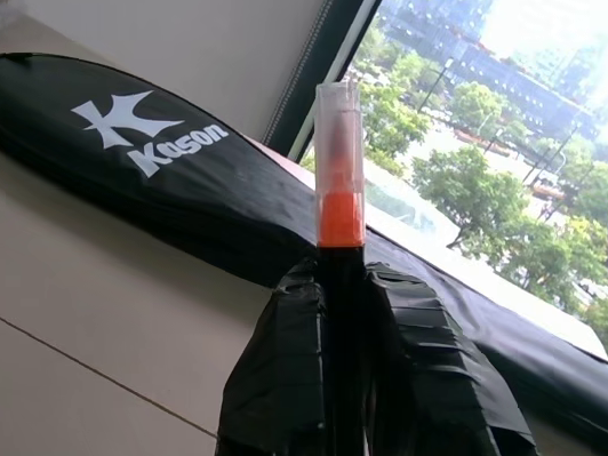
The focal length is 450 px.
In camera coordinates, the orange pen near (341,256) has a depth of 8.9 cm.
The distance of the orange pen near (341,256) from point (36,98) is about 30.5 cm.
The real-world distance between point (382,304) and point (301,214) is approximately 26.2 cm.
